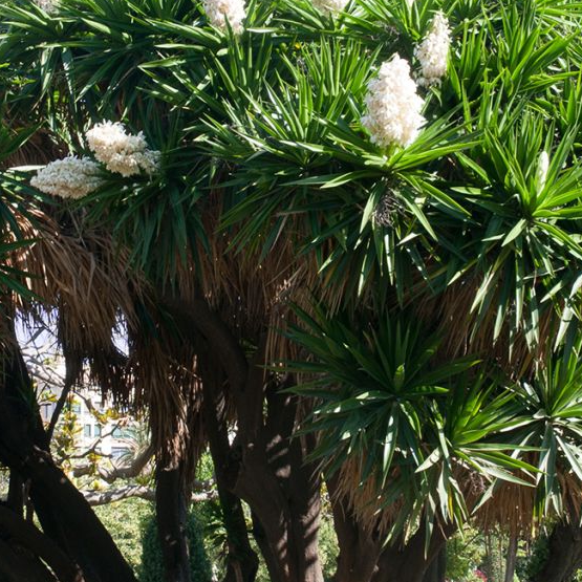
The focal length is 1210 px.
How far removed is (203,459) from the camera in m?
19.3

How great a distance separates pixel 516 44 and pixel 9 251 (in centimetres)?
332

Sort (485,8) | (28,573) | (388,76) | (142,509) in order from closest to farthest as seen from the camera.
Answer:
(388,76) < (485,8) < (28,573) < (142,509)

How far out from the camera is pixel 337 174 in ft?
21.3

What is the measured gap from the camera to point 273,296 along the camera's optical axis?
28.2 feet

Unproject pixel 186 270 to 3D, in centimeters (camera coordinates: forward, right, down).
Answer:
(783, -68, -14)

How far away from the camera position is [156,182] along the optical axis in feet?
23.7

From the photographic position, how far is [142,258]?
7.10 meters

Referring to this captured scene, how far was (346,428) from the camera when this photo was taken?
6.51 m

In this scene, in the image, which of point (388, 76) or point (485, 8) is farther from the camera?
point (485, 8)

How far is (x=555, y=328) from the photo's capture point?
6.83 m

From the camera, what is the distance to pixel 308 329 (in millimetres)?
7154

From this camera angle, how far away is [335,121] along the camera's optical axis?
6.59 metres

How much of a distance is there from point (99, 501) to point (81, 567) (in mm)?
5558

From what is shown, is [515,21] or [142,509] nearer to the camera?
[515,21]

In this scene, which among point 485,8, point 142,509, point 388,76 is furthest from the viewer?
point 142,509

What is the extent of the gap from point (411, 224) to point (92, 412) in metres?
7.84

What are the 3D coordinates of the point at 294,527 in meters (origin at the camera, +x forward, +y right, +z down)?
(9.69, 0.02, 1.87)

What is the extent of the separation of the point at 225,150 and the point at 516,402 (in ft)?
7.04

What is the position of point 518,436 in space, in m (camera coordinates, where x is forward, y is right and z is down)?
(6.88, 1.27, 0.81)

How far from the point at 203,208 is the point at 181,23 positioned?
1174 millimetres

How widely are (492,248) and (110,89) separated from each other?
8.40ft

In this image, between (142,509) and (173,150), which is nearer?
(173,150)
